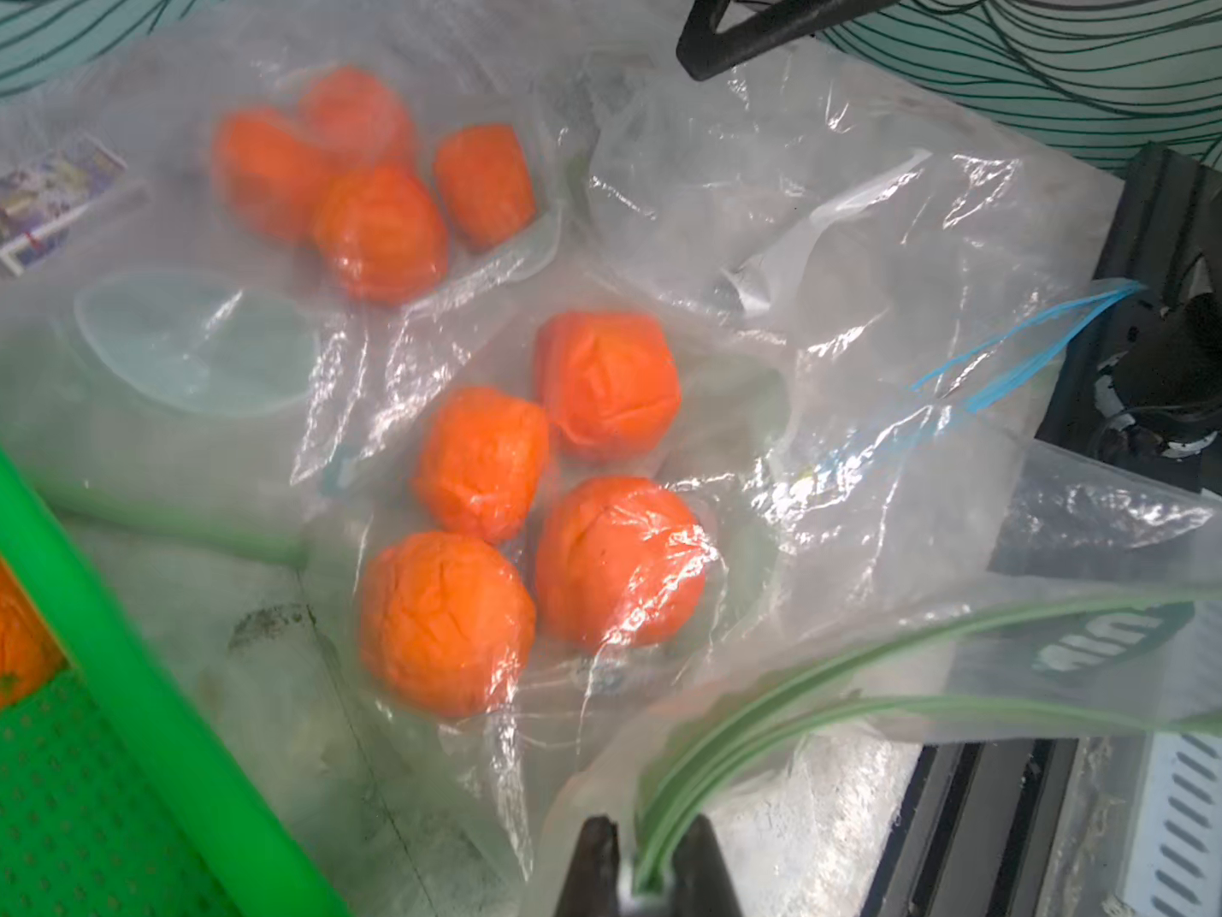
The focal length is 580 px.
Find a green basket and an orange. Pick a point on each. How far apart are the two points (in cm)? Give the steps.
Green basket: at (63, 859), depth ≈ 21.4 cm
Orange: at (622, 556), depth ≈ 23.8 cm
Gap across the image ≈ 23.2 cm
Depth gap = 23.8 - 21.4 = 2.4 cm
Total distance = √(gap across the image² + depth gap²) = √(23.2² + 2.4²) = 23.3 cm
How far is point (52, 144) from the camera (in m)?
0.396
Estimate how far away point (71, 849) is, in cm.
21.6
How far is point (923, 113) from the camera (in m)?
0.493
